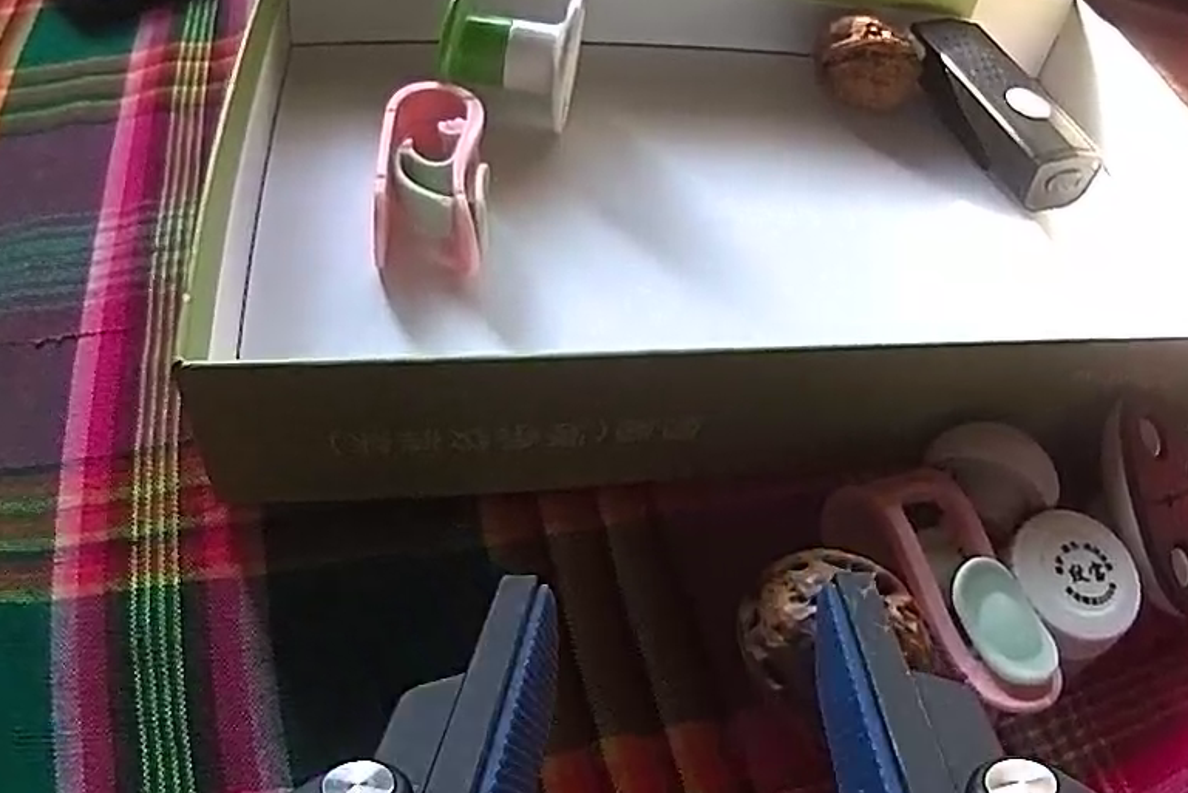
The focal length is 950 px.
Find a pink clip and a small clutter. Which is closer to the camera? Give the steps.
Pink clip: at (431, 176), depth ≈ 18.9 cm
Small clutter: at (1006, 589), depth ≈ 14.3 cm
Depths: 14.3 < 18.9
Closer to the camera: small clutter
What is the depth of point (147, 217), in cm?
18.6
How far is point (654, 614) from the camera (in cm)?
15.3
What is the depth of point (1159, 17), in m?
0.349
